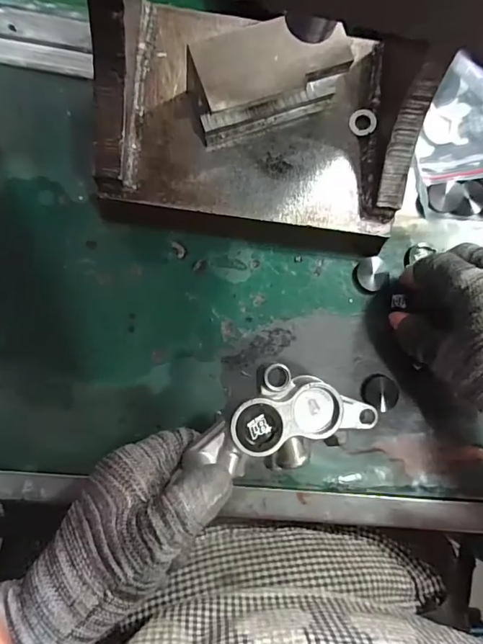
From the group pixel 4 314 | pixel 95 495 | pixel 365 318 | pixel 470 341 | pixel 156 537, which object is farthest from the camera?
pixel 365 318

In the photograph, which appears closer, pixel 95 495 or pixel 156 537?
pixel 156 537

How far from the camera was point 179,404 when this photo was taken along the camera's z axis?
299 mm

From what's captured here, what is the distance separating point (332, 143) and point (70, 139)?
0.177 m

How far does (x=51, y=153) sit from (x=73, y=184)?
25mm

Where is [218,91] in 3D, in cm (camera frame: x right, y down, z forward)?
(-1.2, -12.5, 24.4)

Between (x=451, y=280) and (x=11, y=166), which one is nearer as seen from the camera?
(x=451, y=280)

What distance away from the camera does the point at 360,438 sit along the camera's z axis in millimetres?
315

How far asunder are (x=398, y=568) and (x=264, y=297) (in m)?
0.212

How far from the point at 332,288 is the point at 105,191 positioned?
0.542 ft

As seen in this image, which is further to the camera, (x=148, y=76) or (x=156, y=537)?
(x=148, y=76)

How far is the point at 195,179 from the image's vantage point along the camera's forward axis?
288 mm

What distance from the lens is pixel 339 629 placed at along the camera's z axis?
8.82 inches

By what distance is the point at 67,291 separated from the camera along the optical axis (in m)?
0.293

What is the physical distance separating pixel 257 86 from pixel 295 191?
0.071 m

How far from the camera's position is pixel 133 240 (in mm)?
304

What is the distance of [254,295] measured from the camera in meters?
0.312

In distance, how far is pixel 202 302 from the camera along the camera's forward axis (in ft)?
1.011

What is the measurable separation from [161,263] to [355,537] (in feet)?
0.783

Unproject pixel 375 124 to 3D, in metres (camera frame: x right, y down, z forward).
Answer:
(0.090, -0.132, 0.300)

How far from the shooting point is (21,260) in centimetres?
29.3

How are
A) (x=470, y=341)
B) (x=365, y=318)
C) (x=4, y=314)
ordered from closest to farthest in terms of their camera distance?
(x=470, y=341) < (x=4, y=314) < (x=365, y=318)

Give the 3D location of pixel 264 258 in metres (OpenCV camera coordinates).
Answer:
(0.016, -0.044, 0.315)
